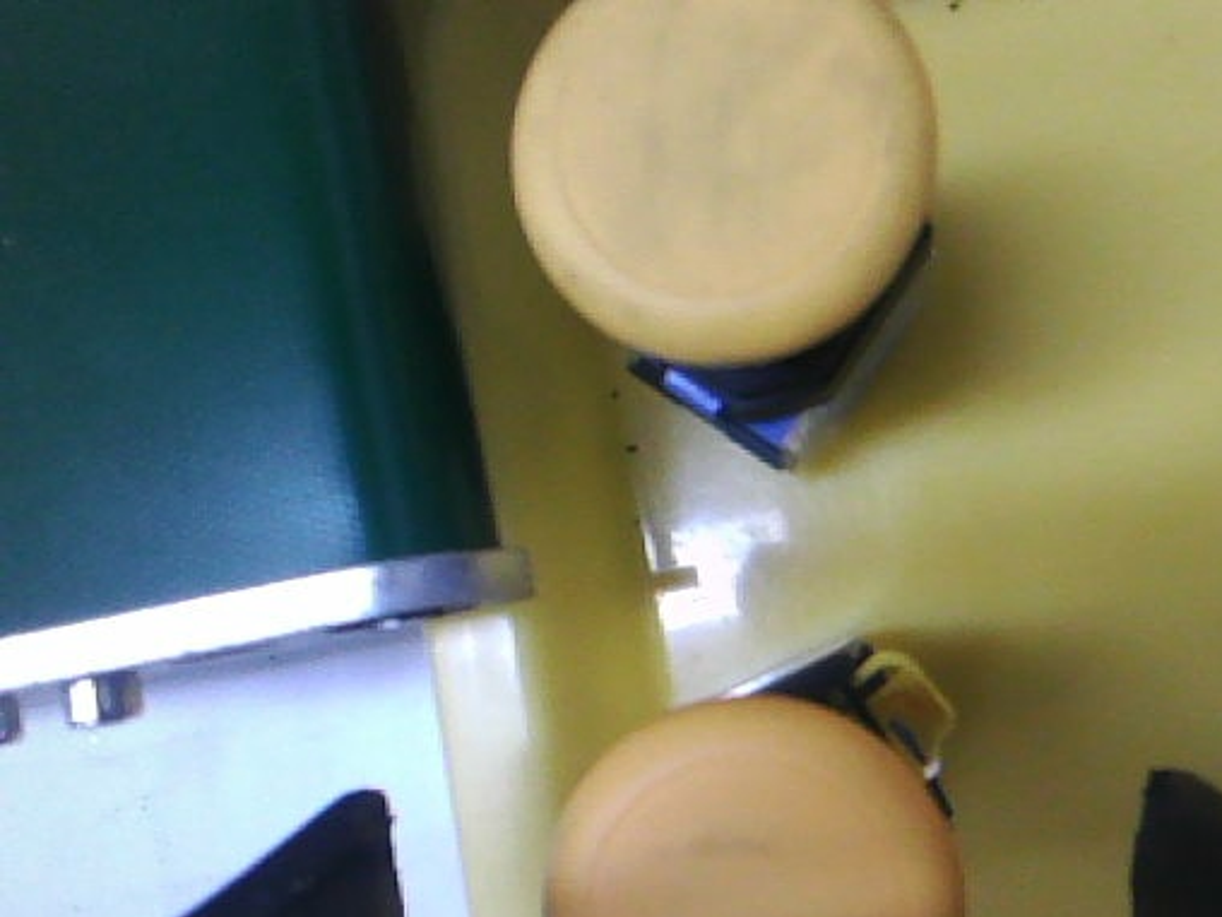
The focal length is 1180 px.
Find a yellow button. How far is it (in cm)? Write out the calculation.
Position in the image: (725, 157)
Edge pixels: (513, 182), (932, 182)
Size in the image = 932 - 513 = 419 px
Actual size ≈ 3.9 cm
Depth = focal length * actual size / size in the image = 1180 * 3.9 / 419 = 11.0 cm
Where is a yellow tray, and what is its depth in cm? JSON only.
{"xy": [1184, 487], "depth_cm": 17.7}
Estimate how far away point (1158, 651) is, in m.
0.18
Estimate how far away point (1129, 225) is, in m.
0.18
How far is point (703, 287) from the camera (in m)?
0.11
